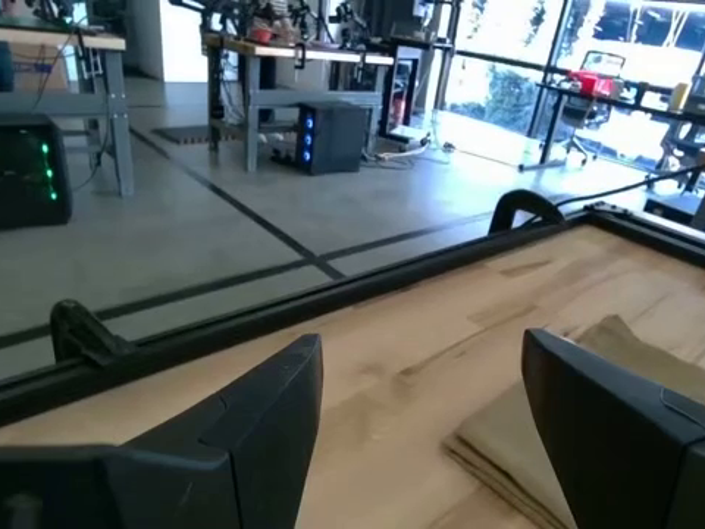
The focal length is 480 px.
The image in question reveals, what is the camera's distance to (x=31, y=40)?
217.6cm

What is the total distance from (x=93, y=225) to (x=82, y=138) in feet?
3.305

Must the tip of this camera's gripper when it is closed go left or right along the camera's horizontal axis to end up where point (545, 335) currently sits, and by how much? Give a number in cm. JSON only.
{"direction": "right", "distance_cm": 2.6}

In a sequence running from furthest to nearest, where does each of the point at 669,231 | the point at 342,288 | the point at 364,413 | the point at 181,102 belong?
the point at 181,102, the point at 669,231, the point at 342,288, the point at 364,413

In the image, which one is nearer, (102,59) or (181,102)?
(102,59)

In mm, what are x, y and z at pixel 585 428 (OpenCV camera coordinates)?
(39, 27, 77)

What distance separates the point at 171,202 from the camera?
2.791m

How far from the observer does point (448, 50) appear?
4597 mm

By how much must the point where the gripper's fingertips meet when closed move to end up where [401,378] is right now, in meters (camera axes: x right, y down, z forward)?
(0.022, 0.067, 0.255)

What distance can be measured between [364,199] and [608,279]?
2725mm

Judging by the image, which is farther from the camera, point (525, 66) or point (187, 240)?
point (525, 66)

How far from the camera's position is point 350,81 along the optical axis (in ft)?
12.260

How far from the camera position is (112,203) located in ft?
8.821

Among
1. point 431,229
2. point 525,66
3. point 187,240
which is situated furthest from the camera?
point 525,66

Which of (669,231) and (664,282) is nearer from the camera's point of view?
(664,282)

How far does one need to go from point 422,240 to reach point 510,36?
112.49 inches

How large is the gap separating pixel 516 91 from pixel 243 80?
2622mm

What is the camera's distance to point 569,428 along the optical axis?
82 mm

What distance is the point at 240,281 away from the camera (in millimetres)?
2102

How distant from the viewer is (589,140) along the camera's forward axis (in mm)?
4214

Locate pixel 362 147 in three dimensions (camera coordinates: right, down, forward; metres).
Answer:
(0.078, -0.895, 3.666)

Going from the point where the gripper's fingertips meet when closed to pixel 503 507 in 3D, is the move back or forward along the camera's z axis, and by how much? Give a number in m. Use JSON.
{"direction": "forward", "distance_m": 0.162}

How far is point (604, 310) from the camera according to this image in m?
0.497

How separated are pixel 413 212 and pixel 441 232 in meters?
0.335

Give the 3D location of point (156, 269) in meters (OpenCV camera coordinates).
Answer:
(-0.849, 0.023, 2.107)

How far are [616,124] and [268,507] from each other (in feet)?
15.547

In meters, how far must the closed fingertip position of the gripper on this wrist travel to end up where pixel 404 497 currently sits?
0.199
